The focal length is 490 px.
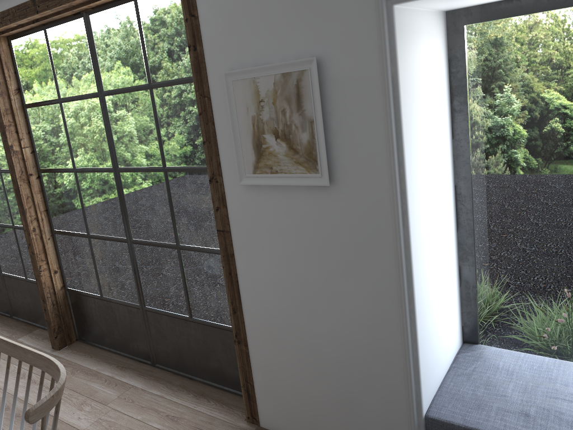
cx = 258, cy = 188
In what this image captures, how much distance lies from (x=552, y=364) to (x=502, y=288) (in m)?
0.35

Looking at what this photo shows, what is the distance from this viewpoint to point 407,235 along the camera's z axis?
1.75 metres

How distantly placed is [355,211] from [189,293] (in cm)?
126

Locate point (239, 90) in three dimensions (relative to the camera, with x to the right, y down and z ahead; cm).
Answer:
(-7, -39, 199)

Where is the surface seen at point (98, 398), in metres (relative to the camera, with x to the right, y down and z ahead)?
(-0.92, 1.22, 2.86)

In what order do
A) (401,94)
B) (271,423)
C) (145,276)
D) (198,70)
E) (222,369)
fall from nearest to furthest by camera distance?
(401,94) < (198,70) < (271,423) < (222,369) < (145,276)

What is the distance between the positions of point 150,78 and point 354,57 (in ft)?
3.92

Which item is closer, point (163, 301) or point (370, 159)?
point (370, 159)

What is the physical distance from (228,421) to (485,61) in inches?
81.5

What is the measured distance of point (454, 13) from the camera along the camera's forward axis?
2.02 m

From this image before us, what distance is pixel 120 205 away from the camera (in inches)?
114

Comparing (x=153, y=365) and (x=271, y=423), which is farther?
(x=153, y=365)

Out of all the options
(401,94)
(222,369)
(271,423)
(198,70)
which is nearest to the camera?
(401,94)

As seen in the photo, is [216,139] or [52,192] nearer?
[216,139]

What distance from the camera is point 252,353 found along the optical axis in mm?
2348

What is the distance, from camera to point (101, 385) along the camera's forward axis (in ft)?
9.82

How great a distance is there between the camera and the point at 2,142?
3242 mm

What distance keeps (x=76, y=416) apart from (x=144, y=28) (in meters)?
2.11

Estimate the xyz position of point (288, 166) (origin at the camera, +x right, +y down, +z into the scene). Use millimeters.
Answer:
(119, -88, 1939)

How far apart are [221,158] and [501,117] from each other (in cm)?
117

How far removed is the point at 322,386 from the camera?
214 cm

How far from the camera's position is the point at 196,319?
275 centimetres

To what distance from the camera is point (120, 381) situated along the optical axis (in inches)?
118
